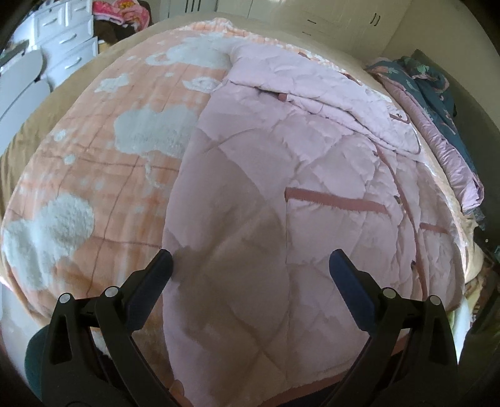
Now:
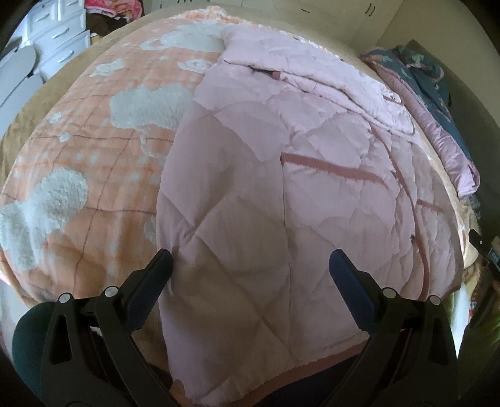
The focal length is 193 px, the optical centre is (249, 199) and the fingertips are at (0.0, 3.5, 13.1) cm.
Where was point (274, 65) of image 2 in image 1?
[280, 87]
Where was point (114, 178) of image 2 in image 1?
[120, 208]
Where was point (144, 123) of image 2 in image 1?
[148, 149]
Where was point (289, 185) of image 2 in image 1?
[292, 222]
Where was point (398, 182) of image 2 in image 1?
[401, 208]
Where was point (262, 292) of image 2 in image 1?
[262, 327]
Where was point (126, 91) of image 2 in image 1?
[131, 111]
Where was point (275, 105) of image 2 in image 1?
[281, 133]
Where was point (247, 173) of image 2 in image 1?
[251, 213]
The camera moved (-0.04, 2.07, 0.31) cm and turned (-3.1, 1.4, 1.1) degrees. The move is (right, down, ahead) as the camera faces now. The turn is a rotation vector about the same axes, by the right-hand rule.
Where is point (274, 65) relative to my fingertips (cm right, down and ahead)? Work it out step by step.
In image 1: (280, 87)
Lens distortion: too large to triangulate
Estimated depth ≈ 23.0 cm
Right of the camera ≈ 3.6 cm
Down from the camera ≈ -19.5 cm
From the fingertips = (right, down, depth) - fingertips = (3.6, -19.5, 23.0) - (0.0, 3.5, 13.1) = (3.6, -23.0, 9.9) cm
Between the fingers? no
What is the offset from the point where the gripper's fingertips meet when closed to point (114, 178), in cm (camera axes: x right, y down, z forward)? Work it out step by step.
In image 1: (120, 208)
Lens distortion: too large to triangulate
Estimated depth ≈ 13.7 cm
Right of the camera ≈ -11.8 cm
Down from the camera ≈ -1.9 cm
From the fingertips = (right, down, depth) - fingertips = (-11.8, -1.9, 13.7) - (0.0, 3.5, 13.1) = (-11.8, -5.4, 0.6) cm
Between the fingers? no
